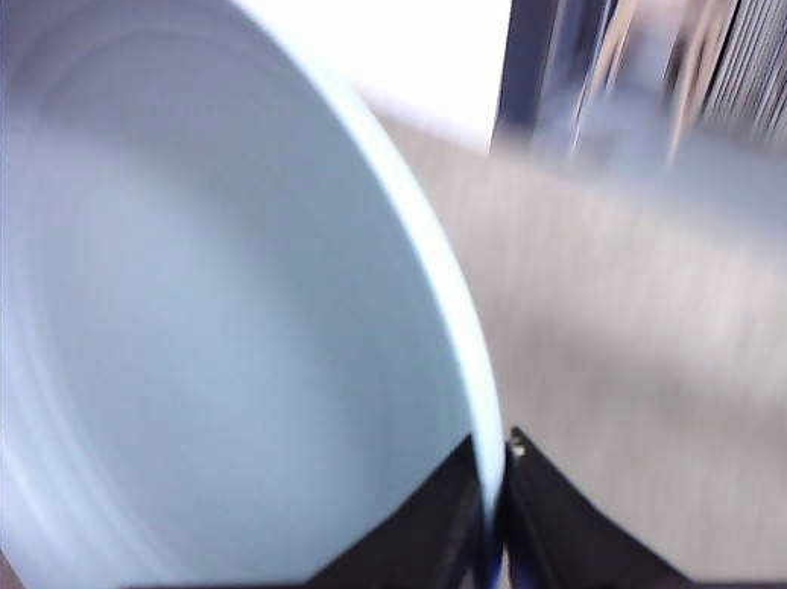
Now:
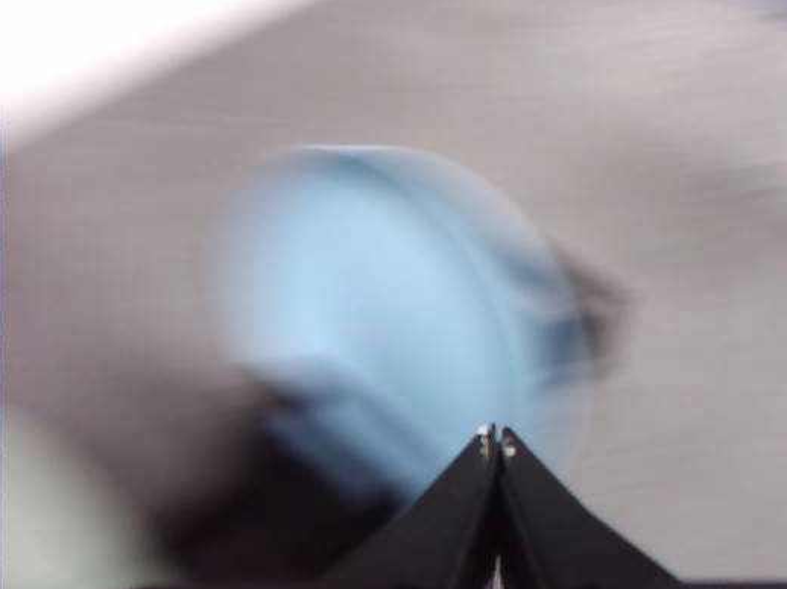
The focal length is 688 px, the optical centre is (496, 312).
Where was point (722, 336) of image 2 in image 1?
hidden
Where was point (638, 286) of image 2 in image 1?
hidden
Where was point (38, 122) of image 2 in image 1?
out of view
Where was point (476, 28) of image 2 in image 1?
hidden
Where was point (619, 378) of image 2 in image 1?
out of view
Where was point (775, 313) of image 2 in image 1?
hidden
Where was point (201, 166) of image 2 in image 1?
out of view
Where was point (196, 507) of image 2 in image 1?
out of view
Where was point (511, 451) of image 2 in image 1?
on the gripper
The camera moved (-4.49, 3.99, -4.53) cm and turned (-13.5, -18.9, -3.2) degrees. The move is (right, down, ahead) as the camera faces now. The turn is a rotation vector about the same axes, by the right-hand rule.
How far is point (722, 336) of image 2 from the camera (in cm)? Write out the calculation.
In image 1: hidden, so can't triangulate
Depth by eye ≈ 49.2 cm
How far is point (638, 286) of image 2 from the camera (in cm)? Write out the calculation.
In image 1: hidden, so can't triangulate
Depth by eye ≈ 52.1 cm
